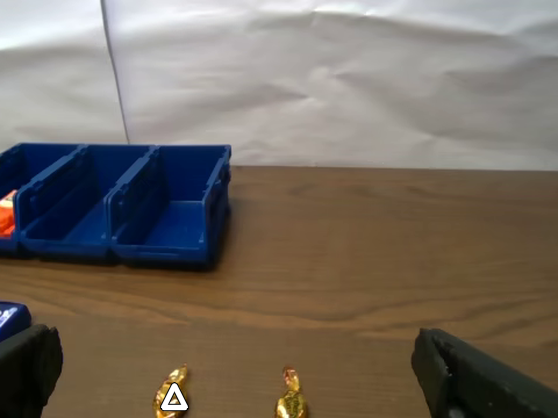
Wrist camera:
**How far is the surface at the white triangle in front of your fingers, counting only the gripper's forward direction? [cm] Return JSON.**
{"value_cm": 9.8}

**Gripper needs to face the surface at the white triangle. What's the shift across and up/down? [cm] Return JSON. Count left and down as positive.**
{"left_cm": 4.8, "down_cm": 16.4}

